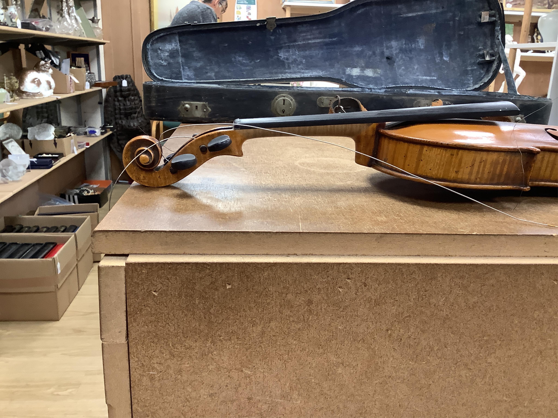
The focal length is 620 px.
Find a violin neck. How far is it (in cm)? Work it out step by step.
Location: (386, 115)
Edge pixels: (234, 128), (518, 108)
Size in the image = √((518 - 234)² + (128 - 108)²) = 285 px
Actual size ≈ 26.5 cm
Depth = focal length × actual size / size in the image = 620 × 26.5 / 285 = 57.6 cm
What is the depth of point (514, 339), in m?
0.544
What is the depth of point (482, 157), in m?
0.545
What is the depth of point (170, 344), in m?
0.533
